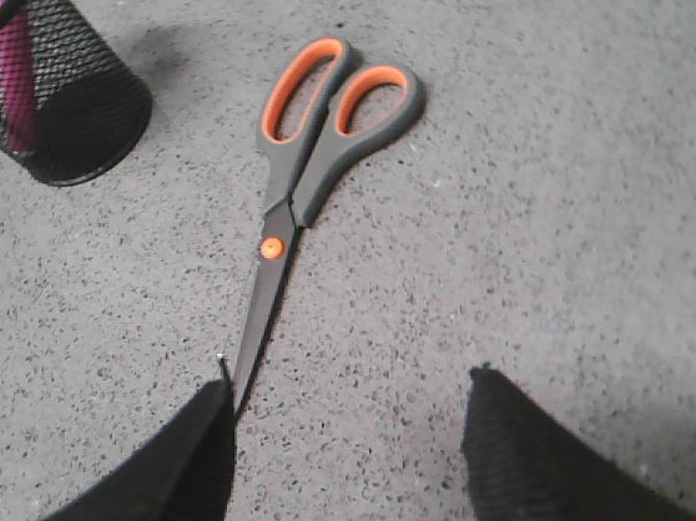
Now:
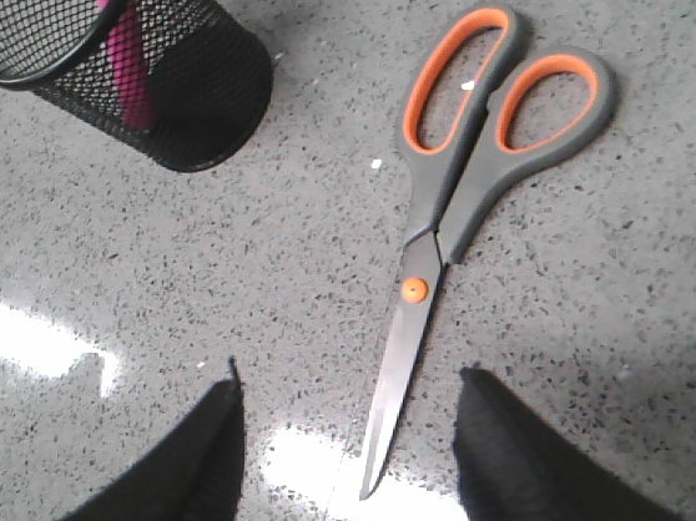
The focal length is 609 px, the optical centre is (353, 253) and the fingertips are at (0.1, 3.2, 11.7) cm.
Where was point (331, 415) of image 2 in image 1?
[196, 368]
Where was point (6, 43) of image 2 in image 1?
out of view
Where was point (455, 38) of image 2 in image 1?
[303, 62]
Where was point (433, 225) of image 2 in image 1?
[288, 195]
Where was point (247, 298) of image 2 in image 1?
[120, 282]
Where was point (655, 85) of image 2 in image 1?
[451, 88]
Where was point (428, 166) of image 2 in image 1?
[284, 152]
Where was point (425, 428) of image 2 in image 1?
[282, 362]
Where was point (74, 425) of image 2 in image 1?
out of view
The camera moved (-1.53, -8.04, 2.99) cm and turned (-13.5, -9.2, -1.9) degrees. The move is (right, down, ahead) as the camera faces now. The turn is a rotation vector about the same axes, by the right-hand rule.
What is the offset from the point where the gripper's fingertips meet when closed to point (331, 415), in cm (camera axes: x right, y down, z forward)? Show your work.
Same point in image 1: (196, 368)
Lens distortion: small
With the camera's turn undone = (196, 368) rotated by (13.5, 9.2, 1.9) degrees = (298, 218)
Shift in y = 218 - 415 = -197 px
Pixels from centre = 218 - 253 = -35 px
Depth = (focal length * move down - pixels from centre * move ahead) / shift = (609 * (-8.04) - (-35) * 2.99) / (-197) = (-4896.36 - (-104.65)) / (-197) = -4791.71 / (-197) = 24.3 cm
Right of the camera = (x - centre x) * depth / focal length = (331 - 353) * 24.3 / 609 = -0.9 cm
Down from the camera = (y - centre y) * depth / focal length = (415 - 253) * 24.3 / 609 = 6.5 cm
Offset = (right, down, depth) - fingertips = (-0.9, 6.5, 24.3) - (0.1, 3.2, 11.7) = (-1.0, 3.3, 12.6) cm
If I closed now, would that point be between the fingertips? no
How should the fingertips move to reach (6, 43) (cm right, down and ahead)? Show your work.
Same point in image 1: out of view, so can't triangulate
Depth by eye ≈ 25.7 cm
Right of the camera ≈ -14.5 cm
Down from the camera ≈ -8.8 cm
Offset = (right, down, depth) - fingertips = (-14.5, -8.8, 25.7) - (0.1, 3.2, 11.7) = (-14.6, -12.0, 14.0) cm
If I closed now, would that point be between the fingertips? no
